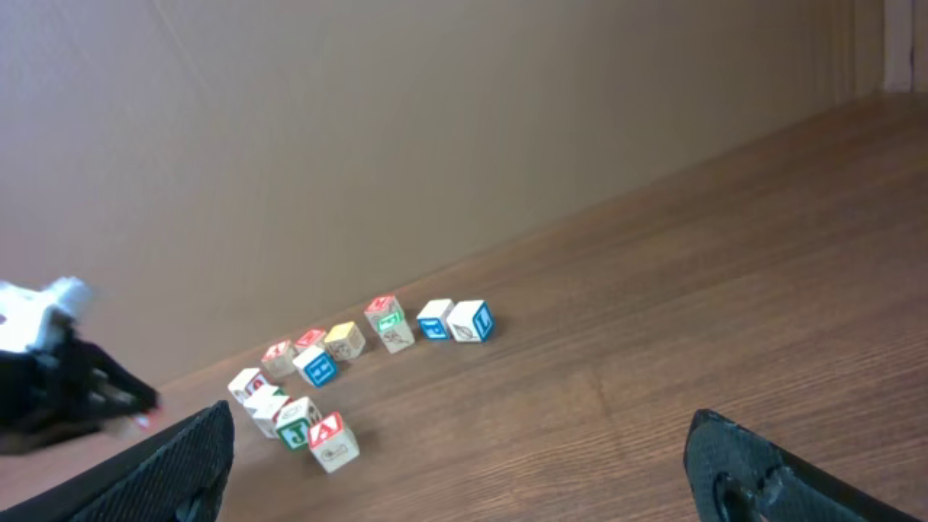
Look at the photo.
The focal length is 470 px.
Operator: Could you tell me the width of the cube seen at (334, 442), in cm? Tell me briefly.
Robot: 3.3 cm
